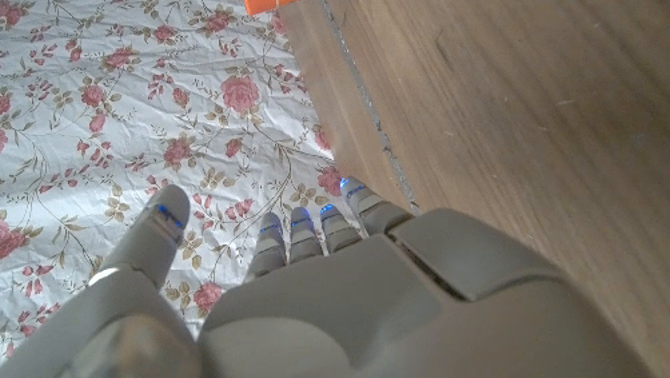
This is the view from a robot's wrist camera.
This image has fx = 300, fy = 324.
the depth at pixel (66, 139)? Somewhere near 56.5 cm.
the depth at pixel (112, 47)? Somewhere near 63.6 cm.
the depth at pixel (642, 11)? Somewhere near 10.9 cm.
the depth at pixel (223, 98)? Somewhere near 62.0 cm.
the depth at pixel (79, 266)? Somewhere near 48.4 cm.
